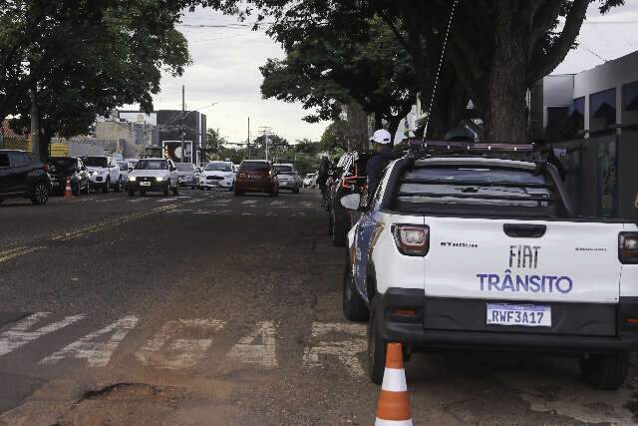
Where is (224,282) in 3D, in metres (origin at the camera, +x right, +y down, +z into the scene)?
(-1.18, 0.88, 11.50)

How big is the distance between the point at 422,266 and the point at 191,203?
25.4 metres

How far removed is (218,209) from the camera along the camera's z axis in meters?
27.7

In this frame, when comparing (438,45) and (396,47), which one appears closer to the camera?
(438,45)

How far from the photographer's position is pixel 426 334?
19.5 feet

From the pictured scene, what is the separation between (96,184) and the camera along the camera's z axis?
43.3 metres

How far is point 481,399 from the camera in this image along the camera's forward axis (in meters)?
6.28

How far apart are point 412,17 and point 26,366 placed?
49.0 ft

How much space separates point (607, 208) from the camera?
13875mm

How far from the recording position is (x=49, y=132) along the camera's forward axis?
47.1 meters

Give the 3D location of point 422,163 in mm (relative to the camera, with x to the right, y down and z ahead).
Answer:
(830, -401, 7367)

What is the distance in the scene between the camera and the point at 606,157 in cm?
1388

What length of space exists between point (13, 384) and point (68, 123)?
140ft

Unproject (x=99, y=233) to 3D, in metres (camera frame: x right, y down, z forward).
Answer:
(-4.25, 0.41, 17.72)

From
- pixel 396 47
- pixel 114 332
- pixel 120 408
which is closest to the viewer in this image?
pixel 120 408

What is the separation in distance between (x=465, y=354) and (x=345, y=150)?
72.3 m

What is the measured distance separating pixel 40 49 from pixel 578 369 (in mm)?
29551

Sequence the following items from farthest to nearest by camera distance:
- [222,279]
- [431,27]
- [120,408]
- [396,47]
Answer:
[396,47], [431,27], [222,279], [120,408]

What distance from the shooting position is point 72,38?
103 feet

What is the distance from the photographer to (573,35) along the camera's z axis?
53.0 feet

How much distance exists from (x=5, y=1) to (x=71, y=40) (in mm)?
4925

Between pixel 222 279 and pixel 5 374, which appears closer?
pixel 5 374

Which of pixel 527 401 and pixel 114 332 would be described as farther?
pixel 114 332
